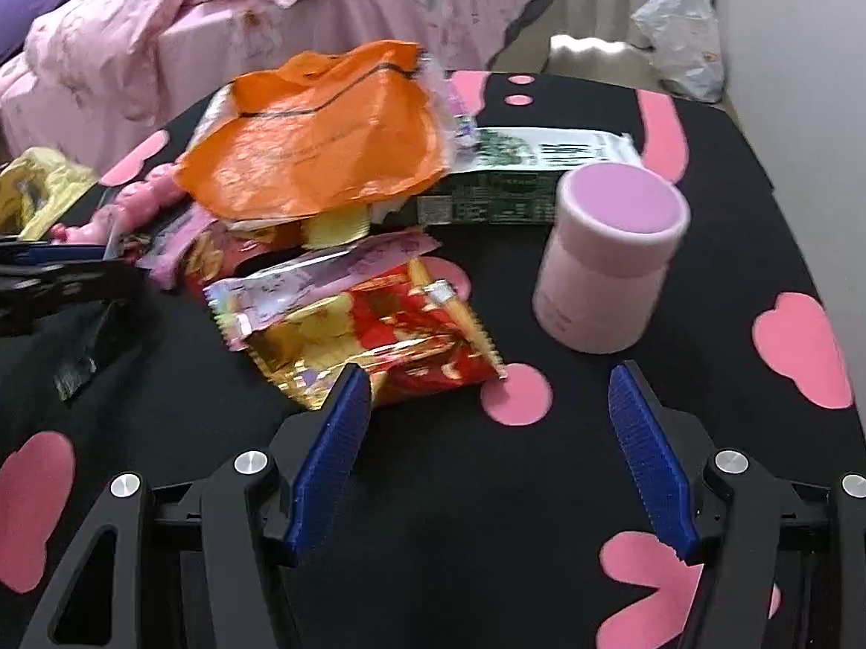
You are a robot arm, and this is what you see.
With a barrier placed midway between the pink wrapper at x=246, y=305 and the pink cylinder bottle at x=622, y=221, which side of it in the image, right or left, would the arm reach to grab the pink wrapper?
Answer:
left
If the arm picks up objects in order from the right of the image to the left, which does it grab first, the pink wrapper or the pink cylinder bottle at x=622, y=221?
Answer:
the pink cylinder bottle
